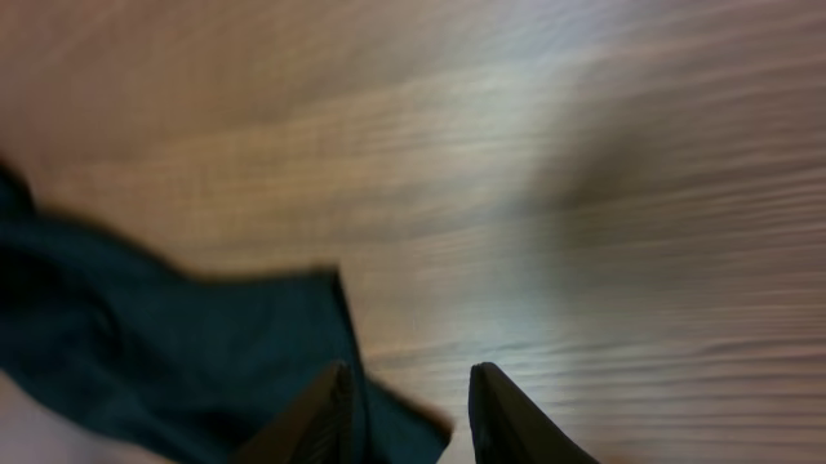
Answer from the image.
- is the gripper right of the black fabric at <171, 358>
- yes
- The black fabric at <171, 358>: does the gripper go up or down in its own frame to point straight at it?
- down
